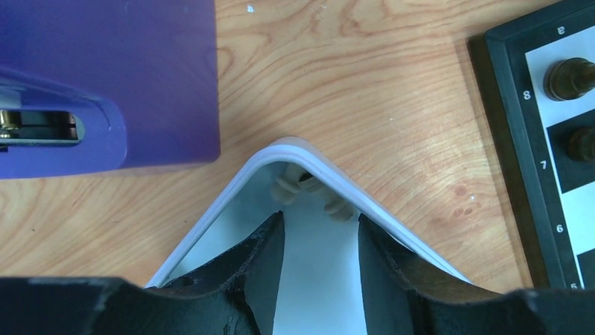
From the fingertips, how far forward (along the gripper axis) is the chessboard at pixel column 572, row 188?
Around 0.9 cm to go.

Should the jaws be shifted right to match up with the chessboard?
yes

